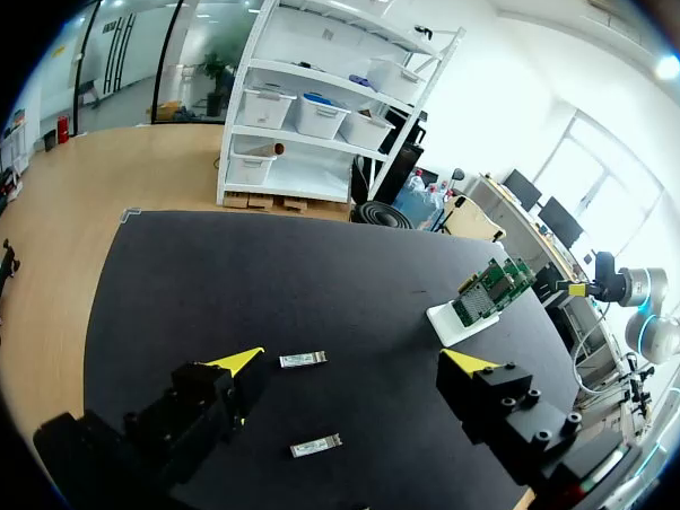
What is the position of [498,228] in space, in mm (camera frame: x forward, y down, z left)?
(1401, -201, -1113)

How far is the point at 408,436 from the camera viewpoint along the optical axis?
0.227 meters

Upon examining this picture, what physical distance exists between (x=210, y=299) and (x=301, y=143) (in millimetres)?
1865

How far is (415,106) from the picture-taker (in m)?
1.327

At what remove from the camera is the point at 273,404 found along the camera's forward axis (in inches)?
8.30

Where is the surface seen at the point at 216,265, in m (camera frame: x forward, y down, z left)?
(0.303, 0.013, 0.174)

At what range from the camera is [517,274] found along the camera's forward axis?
34.1cm

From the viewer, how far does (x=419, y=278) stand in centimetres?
46.1

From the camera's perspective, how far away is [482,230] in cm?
148.7

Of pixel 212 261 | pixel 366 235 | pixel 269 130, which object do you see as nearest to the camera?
pixel 212 261

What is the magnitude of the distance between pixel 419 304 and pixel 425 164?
243.0 centimetres

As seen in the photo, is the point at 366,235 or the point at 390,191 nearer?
the point at 366,235

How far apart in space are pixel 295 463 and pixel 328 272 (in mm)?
280

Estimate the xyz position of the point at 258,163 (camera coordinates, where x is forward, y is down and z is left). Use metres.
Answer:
(1.369, -0.586, 0.522)

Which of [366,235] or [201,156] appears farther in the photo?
[201,156]

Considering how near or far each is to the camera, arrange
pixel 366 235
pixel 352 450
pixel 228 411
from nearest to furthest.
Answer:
pixel 228 411 < pixel 352 450 < pixel 366 235

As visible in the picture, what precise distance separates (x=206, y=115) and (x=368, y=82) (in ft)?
8.044

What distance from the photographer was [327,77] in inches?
42.65

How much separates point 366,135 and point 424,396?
5.014ft

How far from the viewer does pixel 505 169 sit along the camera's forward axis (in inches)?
104.39

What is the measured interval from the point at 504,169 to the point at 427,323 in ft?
11.233

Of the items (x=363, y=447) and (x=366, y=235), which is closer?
(x=363, y=447)

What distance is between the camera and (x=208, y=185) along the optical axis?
155.0cm
